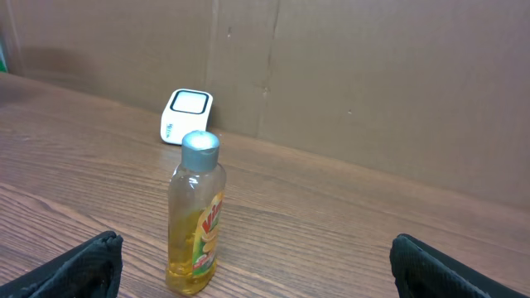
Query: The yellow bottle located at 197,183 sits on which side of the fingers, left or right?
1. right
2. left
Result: 2
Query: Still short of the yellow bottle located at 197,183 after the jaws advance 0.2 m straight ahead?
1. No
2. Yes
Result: 1
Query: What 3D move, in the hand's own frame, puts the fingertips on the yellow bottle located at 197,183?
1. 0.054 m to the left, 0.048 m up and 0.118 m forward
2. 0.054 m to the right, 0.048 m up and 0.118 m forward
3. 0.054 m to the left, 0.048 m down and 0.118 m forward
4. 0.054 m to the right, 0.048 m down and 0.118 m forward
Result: 3
